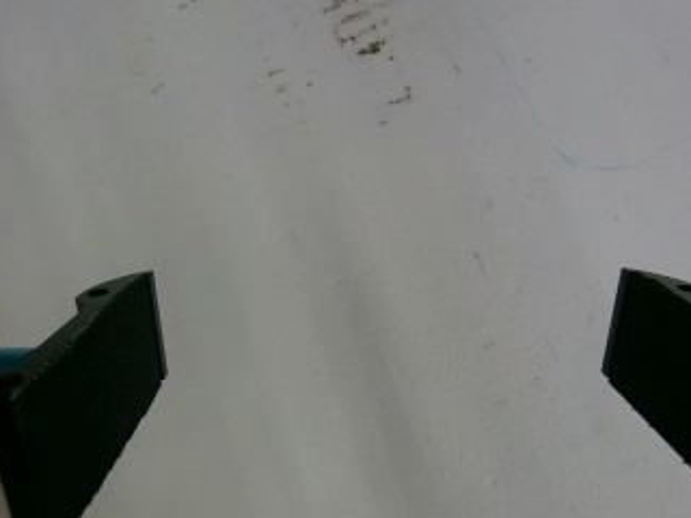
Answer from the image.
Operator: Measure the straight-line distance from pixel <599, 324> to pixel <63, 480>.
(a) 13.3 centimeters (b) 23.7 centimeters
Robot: (b)
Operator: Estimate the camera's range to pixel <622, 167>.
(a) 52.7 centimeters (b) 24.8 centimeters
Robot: (b)
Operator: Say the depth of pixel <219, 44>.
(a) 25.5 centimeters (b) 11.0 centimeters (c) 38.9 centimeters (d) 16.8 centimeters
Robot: (a)
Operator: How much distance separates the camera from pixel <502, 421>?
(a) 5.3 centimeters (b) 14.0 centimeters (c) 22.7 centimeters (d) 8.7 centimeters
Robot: (c)
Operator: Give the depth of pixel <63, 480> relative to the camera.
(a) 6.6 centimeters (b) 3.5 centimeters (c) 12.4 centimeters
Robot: (a)
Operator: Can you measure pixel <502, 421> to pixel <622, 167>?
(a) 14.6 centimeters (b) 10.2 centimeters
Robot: (a)
